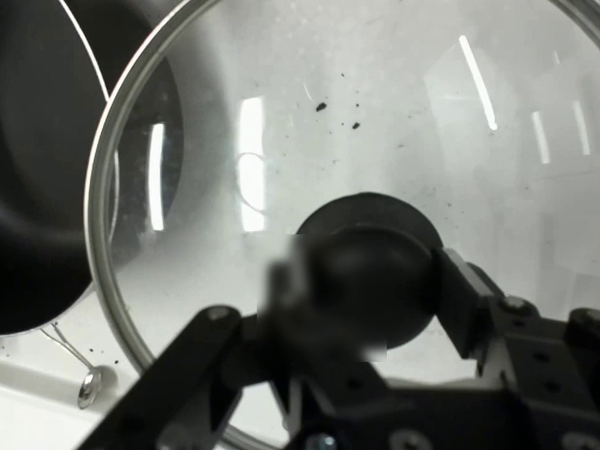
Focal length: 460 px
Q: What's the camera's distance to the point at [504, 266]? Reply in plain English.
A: From the lens, the point at [504, 266] is about 11.9 in away.
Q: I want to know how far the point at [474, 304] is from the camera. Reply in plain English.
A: Seen from the camera, the point at [474, 304] lies at a depth of 5.4 in.
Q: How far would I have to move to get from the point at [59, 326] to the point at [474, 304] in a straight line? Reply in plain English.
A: From the point at [59, 326] to the point at [474, 304] it is 15.3 in.
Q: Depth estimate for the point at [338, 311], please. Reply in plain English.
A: The point at [338, 311] is at a depth of 6.2 in.
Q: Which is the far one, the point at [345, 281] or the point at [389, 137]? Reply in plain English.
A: Checking the point at [345, 281] against the point at [389, 137], the farther from the camera turns out to be the point at [389, 137].
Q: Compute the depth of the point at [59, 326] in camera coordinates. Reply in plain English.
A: From where the picture was taken, the point at [59, 326] is about 16.1 in away.
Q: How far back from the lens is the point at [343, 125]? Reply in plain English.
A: Seen from the camera, the point at [343, 125] lies at a depth of 11.7 in.
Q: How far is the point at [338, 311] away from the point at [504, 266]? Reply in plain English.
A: distance from the point at [338, 311] to the point at [504, 266] is roughly 7.4 in
